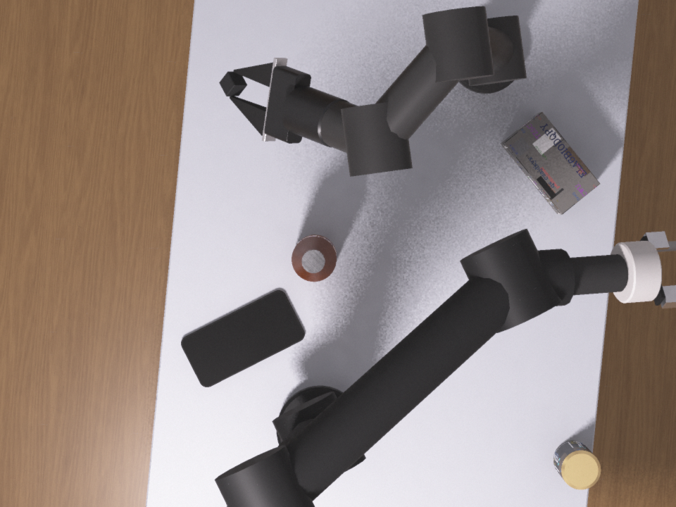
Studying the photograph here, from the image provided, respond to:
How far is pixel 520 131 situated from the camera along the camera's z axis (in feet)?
11.15

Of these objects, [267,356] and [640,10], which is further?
[640,10]

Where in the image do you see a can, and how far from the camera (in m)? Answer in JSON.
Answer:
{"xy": [577, 465], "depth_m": 3.361}

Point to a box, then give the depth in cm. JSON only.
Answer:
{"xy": [550, 163], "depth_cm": 340.1}

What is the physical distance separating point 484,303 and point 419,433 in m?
0.51

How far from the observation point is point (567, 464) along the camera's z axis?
3.36 m

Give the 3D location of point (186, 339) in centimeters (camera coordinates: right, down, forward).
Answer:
(-21.0, 11.8, 348.2)

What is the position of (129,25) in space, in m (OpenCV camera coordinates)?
(-0.346, -0.377, 4.170)

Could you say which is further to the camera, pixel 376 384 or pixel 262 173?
pixel 262 173

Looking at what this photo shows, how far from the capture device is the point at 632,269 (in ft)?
10.16

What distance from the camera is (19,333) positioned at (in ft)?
13.73

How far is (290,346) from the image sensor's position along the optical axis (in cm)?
348.4

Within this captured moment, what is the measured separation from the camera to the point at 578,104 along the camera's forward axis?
348.1 cm

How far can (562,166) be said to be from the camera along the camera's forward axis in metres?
3.40

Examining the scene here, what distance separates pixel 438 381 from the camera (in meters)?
3.00

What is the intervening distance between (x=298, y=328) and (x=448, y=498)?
0.32 metres

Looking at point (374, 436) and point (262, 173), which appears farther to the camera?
point (262, 173)

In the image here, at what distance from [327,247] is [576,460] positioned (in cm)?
43.8

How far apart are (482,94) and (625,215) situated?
0.77 meters
